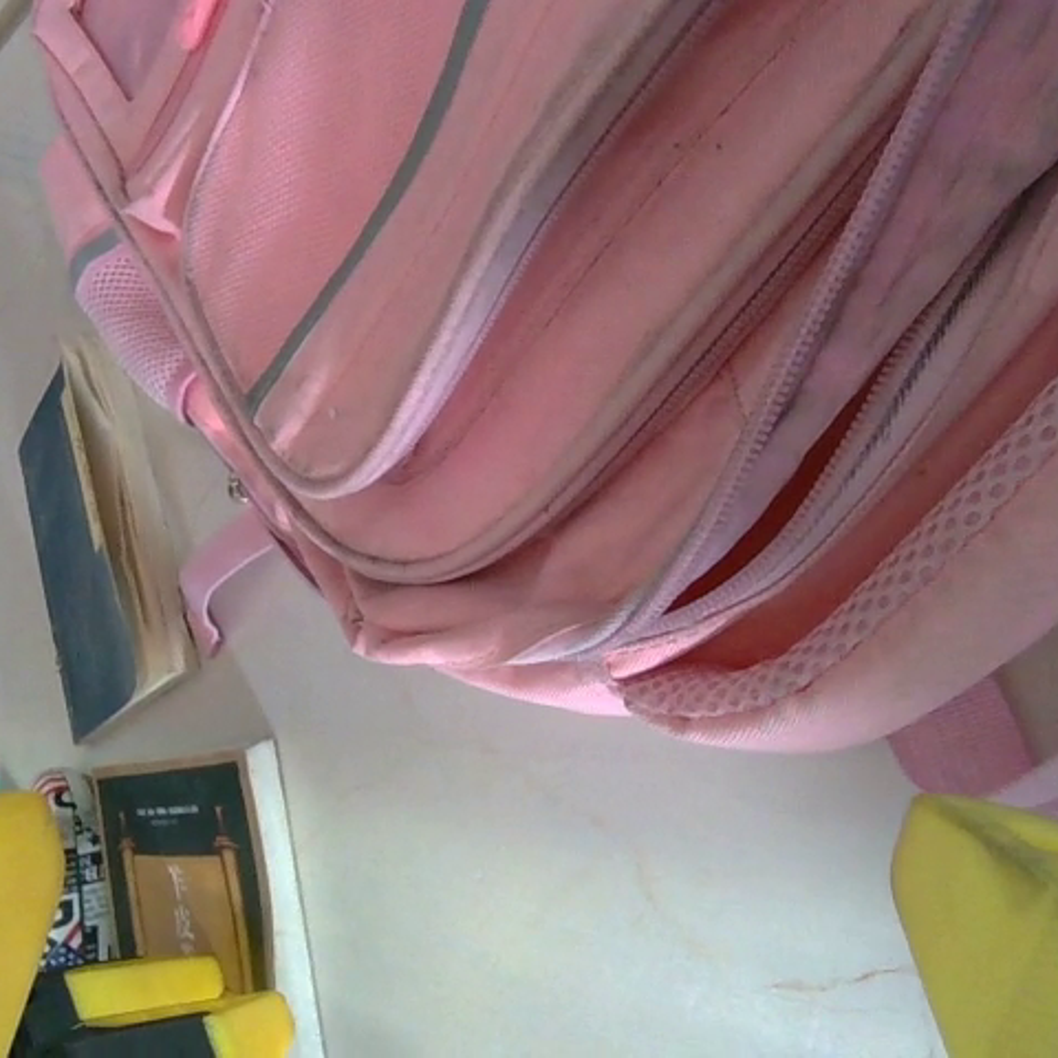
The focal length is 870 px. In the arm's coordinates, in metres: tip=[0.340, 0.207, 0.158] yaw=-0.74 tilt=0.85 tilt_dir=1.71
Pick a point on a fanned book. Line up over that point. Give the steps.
Fanned book: pixel (109, 571)
Spot straight below the gripper: (786, 725)
Gap right in the image ~ -0.353 m
Gap up in the image ~ 0.023 m
Image right, in the arm's axes = (cos(yaw), sin(yaw)) = (cos(-0.74), sin(-0.74)) = (0.738, -0.674)
Image up, in the arm's axes = (-sin(yaw), cos(yaw)) = (0.674, 0.738)
Move = gap right * image right + gap up * image up = -0.353 * (0.738, -0.674) + 0.023 * (0.674, 0.738) = (-0.245, 0.255) m
Goal = tip + move = (0.340, 0.207) + (-0.245, 0.255) = (0.095, 0.462) m
Distance to move = sqrt((-0.245)**2 + 0.255**2) = 0.354 m
Lined up already (within 0.02 m)? 0.354 >= 0.02, so no
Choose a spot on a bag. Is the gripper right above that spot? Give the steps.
Bag: pixel (682, 364)
Spot straight below the gripper: (786, 725)
Gap right in the image ~ -0.015 m
Gap up in the image ~ 0.066 m
Image right, in the arm's axes = (cos(yaw), sin(yaw)) = (cos(-0.74), sin(-0.74)) = (0.738, -0.674)
Image up, in the arm's axes = (-sin(yaw), cos(yaw)) = (0.674, 0.738)
Move = gap right * image right + gap up * image up = -0.015 * (0.738, -0.674) + 0.066 * (0.674, 0.738) = (0.033, 0.059) m
Goal = tip + move = (0.340, 0.207) + (0.033, 0.059) = (0.373, 0.266) m
Distance to move = sqrt(0.033**2 + 0.059**2) = 0.068 m
Lined up (within 0.02 m)? 0.068 >= 0.02, so no
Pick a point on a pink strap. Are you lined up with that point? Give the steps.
Pink strap: pixel (241, 541)
Spot straight below the gripper: (786, 725)
Gap right in the image ~ -0.252 m
Gap up in the image ~ 0.037 m
Image right, in the arm's axes = (cos(yaw), sin(yaw)) = (cos(-0.74), sin(-0.74)) = (0.738, -0.674)
Image up, in the arm's axes = (-sin(yaw), cos(yaw)) = (0.674, 0.738)
Move = gap right * image right + gap up * image up = -0.252 * (0.738, -0.674) + 0.037 * (0.674, 0.738) = (-0.161, 0.197) m
Goal = tip + move = (0.340, 0.207) + (-0.161, 0.197) = (0.179, 0.404) m
Distance to move = sqrt((-0.161)**2 + 0.197**2) = 0.254 m
Lined up (within 0.02 m)? 0.254 >= 0.02, so no
